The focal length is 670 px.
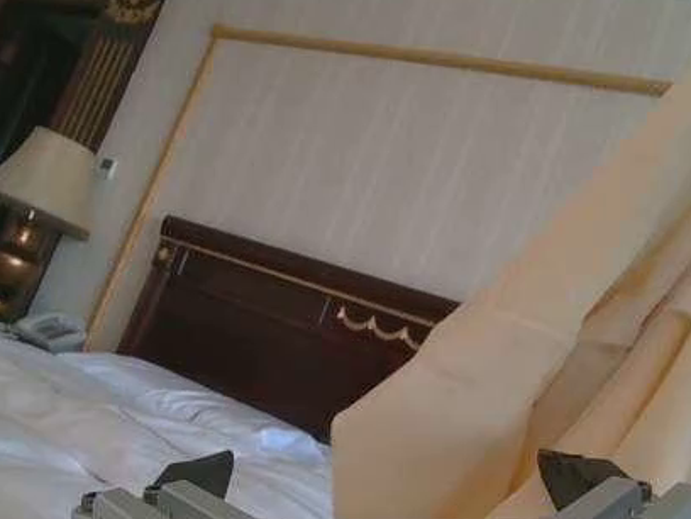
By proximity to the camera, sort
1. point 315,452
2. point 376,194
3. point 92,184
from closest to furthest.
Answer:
point 315,452 → point 376,194 → point 92,184

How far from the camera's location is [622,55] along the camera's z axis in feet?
6.74

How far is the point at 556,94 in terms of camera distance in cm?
209.8

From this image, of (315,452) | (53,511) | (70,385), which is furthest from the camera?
(315,452)

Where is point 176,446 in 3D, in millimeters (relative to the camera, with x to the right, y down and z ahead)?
(-292, 326, 1139)

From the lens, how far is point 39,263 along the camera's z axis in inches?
99.86

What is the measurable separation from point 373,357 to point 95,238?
133.5cm

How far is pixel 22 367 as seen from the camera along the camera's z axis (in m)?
1.36

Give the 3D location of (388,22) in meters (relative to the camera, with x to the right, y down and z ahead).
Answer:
(0.156, -0.840, 2.451)

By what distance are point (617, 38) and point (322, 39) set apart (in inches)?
40.84

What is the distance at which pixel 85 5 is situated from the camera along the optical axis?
320.6cm

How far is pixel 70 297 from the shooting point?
263.8 centimetres

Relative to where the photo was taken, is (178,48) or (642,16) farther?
(178,48)

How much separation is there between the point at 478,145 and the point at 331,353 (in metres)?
0.81

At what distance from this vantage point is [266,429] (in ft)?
5.80

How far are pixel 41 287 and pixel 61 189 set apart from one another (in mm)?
495

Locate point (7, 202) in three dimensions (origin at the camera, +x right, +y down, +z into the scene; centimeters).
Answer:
(-120.4, -19.9, 240.4)

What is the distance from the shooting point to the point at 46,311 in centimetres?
266.9

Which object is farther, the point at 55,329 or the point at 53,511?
the point at 55,329

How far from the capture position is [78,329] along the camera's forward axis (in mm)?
2431

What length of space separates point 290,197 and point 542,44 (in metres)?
0.97

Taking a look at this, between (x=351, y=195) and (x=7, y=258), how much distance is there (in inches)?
50.48

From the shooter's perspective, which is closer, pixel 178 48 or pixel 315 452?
pixel 315 452
